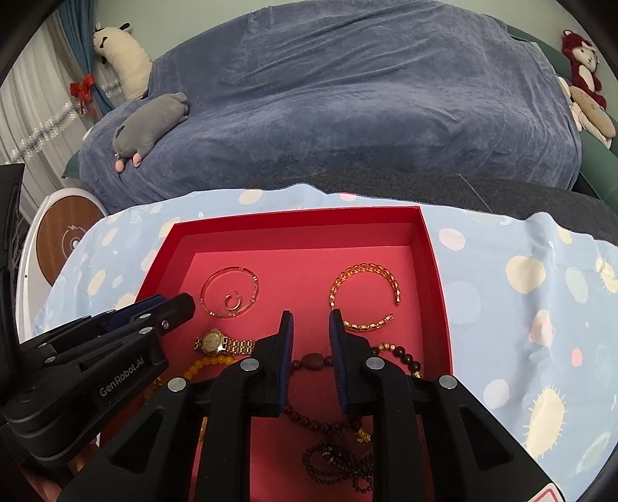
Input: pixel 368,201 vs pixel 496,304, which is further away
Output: Pixel 368,201
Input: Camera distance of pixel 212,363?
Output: 17.4 cm
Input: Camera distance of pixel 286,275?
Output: 21.8 cm
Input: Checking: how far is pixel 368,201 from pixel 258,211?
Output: 13.2 cm
